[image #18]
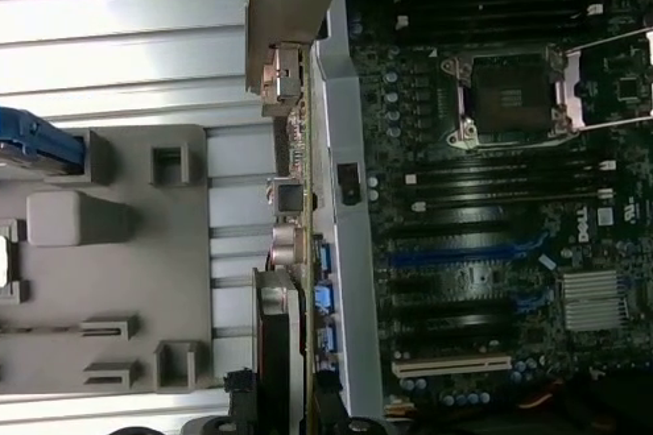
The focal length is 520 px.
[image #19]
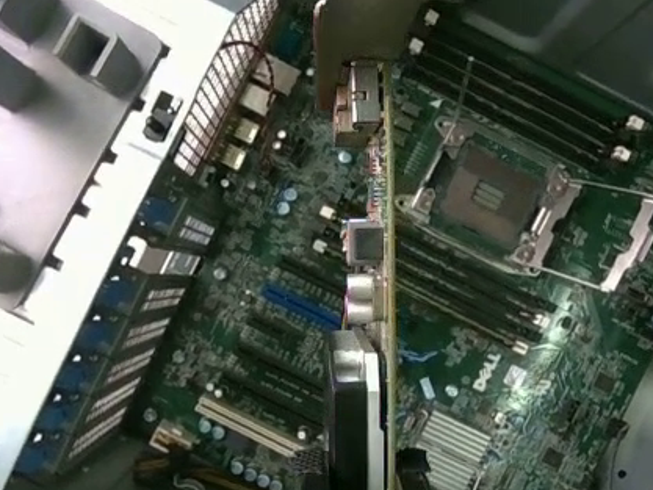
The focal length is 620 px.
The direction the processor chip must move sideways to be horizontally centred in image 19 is left.
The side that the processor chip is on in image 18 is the right.
